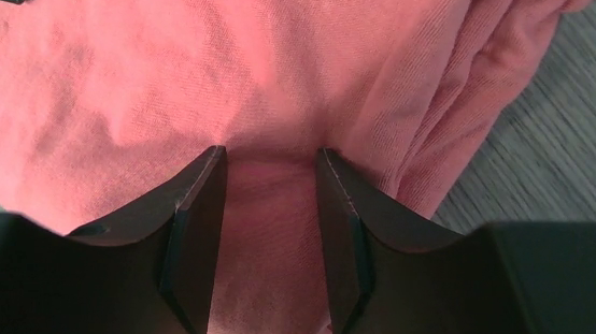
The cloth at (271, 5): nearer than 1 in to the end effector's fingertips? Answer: nope
